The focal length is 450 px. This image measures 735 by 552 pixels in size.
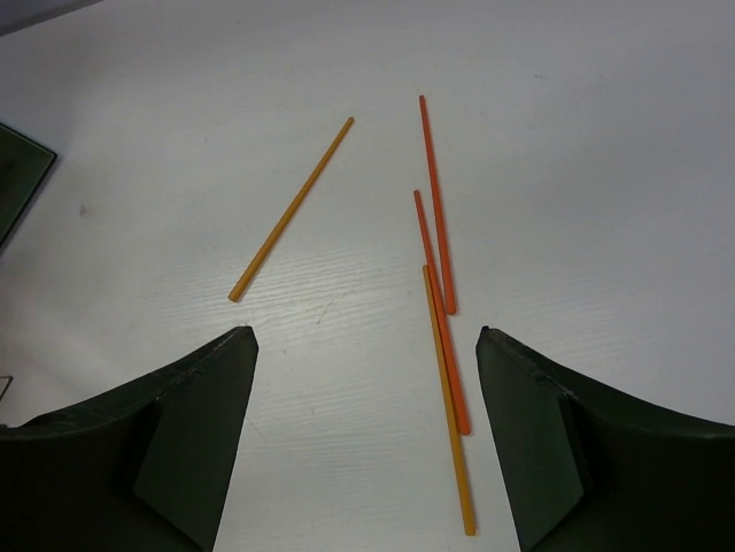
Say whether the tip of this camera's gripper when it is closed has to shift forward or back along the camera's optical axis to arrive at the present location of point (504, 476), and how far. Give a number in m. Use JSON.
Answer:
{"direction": "back", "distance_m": 0.030}

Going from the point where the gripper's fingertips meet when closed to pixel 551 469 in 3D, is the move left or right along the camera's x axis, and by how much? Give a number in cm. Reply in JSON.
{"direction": "right", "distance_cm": 3.7}

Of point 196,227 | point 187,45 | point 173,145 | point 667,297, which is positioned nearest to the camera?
point 667,297

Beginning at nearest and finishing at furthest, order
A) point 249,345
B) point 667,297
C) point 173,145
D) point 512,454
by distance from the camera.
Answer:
point 512,454
point 249,345
point 667,297
point 173,145

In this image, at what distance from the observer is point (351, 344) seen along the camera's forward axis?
1.136ft

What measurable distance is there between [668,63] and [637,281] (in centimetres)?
17.3

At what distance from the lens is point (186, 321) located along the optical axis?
38.6 centimetres

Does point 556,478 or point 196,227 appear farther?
point 196,227

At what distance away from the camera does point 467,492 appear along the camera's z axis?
303mm

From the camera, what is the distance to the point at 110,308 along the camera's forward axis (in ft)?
1.34

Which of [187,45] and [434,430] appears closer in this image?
[434,430]

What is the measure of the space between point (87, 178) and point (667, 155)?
51.3 centimetres

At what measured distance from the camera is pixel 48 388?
0.40 metres

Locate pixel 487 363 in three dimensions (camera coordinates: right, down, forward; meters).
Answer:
(0.037, 0.027, 0.135)

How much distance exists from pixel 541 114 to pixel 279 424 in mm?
315

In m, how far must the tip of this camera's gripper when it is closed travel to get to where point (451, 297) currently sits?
0.20

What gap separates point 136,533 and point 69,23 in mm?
631

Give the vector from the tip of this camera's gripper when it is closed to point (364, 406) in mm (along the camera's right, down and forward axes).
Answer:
(1, 77, 184)

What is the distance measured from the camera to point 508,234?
1.106 ft

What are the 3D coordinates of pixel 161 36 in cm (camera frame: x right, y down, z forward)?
(-21.5, -25.3, 47.7)

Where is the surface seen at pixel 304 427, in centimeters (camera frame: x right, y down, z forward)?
(-4.4, 11.5, 34.0)

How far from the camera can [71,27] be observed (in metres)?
0.52

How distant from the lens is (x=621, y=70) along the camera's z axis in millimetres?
346

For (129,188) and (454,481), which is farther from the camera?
(129,188)

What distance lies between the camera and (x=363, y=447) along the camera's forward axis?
1.071 feet

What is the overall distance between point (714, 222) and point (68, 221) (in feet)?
1.80

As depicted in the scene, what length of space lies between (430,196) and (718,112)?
21.3 centimetres
